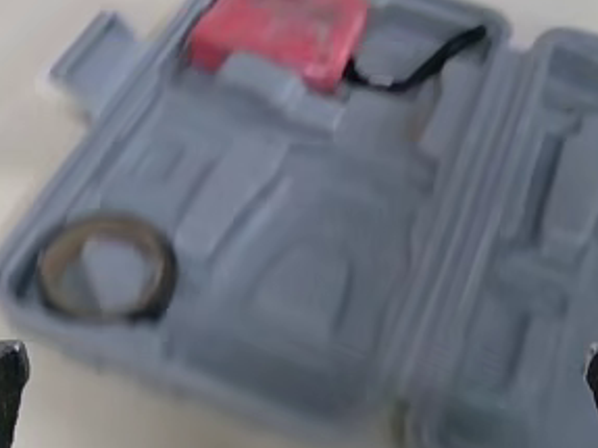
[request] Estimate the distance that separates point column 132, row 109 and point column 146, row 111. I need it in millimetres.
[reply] 6 mm or so.
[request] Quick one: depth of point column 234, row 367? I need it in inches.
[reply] That's 9.2 in.
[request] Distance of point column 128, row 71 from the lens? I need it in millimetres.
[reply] The depth is 297 mm.
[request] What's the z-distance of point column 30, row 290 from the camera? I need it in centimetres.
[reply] Looks like 24.5 cm.
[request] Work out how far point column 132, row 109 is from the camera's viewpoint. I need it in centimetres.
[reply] About 29.2 cm.
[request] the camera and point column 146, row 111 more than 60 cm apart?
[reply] nope
